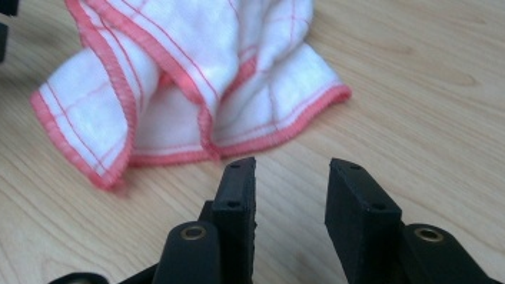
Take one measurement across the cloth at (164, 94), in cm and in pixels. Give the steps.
Physical size ≈ 15.8 cm
Edges: (33, 94), (349, 94)
Apparent size = 349 - 33 = 316 px
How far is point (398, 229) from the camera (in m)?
0.072
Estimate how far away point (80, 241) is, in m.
0.133
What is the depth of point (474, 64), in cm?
19.3
